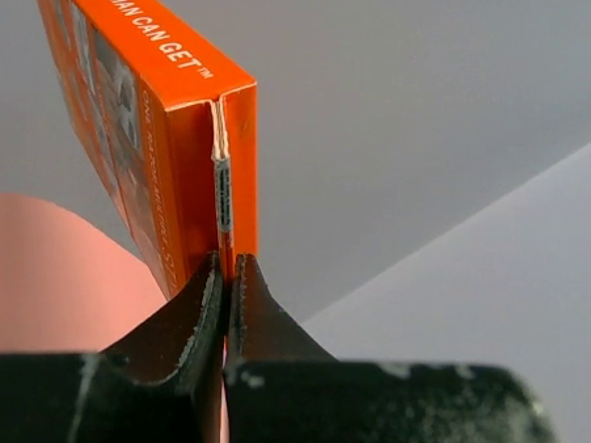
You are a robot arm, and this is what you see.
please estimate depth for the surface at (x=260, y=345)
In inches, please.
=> The distance between the lens and the surface at (x=260, y=345) is 3.2 inches.
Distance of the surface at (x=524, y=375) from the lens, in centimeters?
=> In camera coordinates, the surface at (x=524, y=375) has a depth of 74.7 centimeters.
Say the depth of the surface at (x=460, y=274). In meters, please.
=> Relative to the camera, the surface at (x=460, y=274) sits at a depth of 0.839 meters.
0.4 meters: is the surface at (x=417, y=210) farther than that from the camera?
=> Yes.
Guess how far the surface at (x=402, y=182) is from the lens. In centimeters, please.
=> The camera is separated from the surface at (x=402, y=182) by 71.7 centimeters.
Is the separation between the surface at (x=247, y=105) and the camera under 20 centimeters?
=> Yes.
